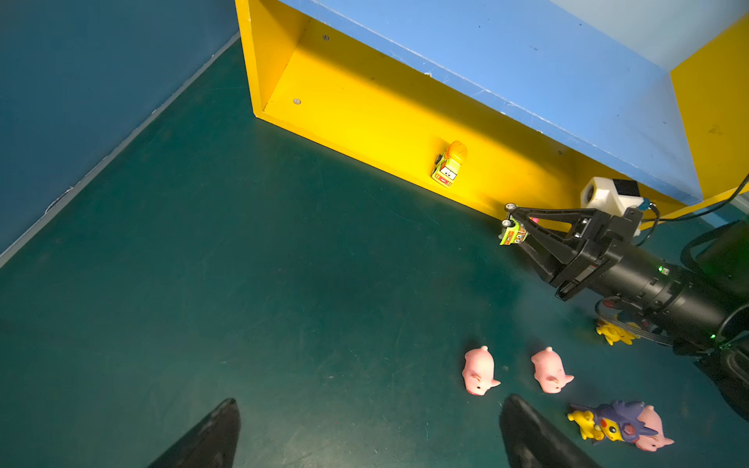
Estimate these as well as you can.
### Is the small yellow toy at [448, 163] to your left, gripper-wise?
No.

### Say how far the tool tip is from the pig at [480, 361]. A rough figure will do. Answer in a sentence.
The distance from the fingertips to the pig at [480, 361] is 233 millimetres.

### To point directly at the small yellow toy at [448, 163], which way does the arm need to shift in the wrist camera view, upward or downward? Answer in a sentence.
In the wrist camera image, pointing straight at the small yellow toy at [448, 163] requires the gripper to move up.

